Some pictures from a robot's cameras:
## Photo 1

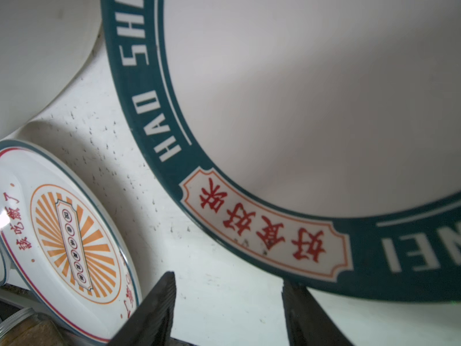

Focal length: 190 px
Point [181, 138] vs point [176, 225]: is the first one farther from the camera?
no
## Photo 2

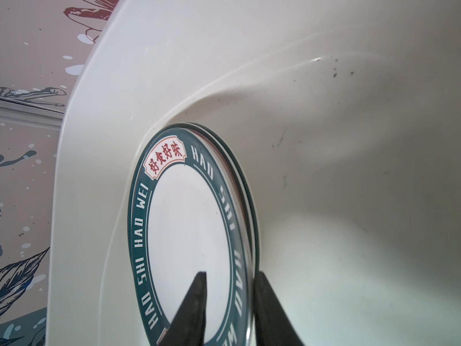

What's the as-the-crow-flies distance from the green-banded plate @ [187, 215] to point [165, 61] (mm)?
113 millimetres
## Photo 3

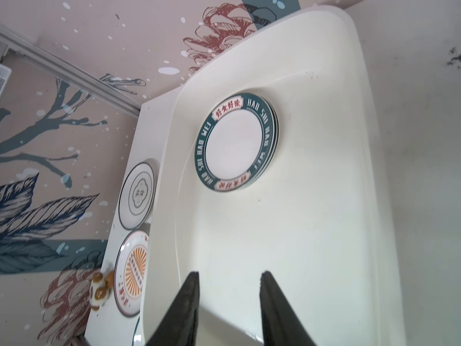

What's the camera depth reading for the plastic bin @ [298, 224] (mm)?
278 millimetres
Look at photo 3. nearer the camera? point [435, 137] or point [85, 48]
point [435, 137]
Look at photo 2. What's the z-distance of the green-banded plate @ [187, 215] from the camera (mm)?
166 millimetres
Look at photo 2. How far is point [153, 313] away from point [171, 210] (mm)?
91 millimetres
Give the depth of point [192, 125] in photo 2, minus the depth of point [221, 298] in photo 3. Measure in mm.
-182 millimetres
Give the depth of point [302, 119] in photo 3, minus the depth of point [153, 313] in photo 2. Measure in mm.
132 millimetres
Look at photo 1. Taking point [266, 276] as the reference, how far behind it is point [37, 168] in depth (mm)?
36 millimetres
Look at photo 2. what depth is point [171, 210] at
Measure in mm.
179 millimetres
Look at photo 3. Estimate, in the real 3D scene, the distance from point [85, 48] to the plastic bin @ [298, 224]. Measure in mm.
660 millimetres
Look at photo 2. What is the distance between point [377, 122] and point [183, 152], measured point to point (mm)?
124 millimetres
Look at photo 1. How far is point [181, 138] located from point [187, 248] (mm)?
70 millimetres
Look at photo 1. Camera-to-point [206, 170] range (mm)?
98 millimetres
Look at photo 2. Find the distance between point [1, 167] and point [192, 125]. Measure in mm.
594 millimetres
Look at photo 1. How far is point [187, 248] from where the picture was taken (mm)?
127 millimetres
